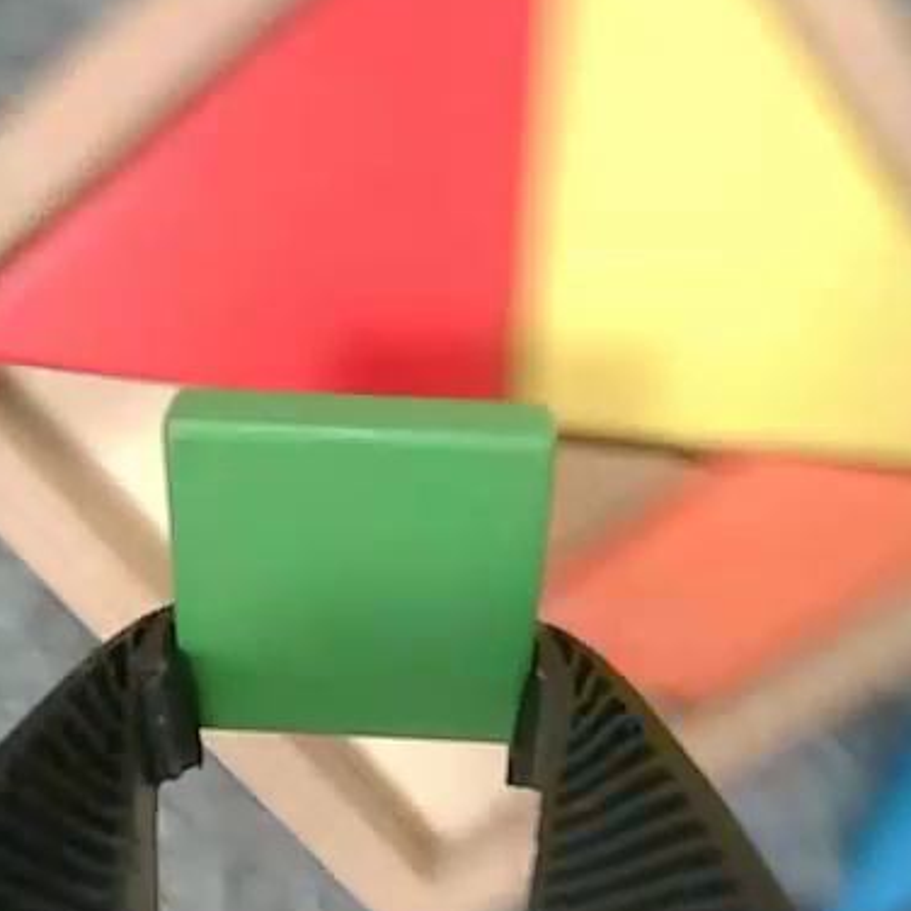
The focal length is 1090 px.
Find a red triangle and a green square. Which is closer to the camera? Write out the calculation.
Red triangle: pixel (306, 233), depth ≈ 13.5 cm
Green square: pixel (359, 536), depth ≈ 11.0 cm
Depths: 11.0 < 13.5
Answer: green square
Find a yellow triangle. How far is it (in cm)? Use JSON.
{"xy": [737, 289], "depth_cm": 13.8}
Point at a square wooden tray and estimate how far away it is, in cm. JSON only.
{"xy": [52, 456], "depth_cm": 14.6}
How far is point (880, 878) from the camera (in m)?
0.168
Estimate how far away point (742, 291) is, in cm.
13.8
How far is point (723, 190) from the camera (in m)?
0.133
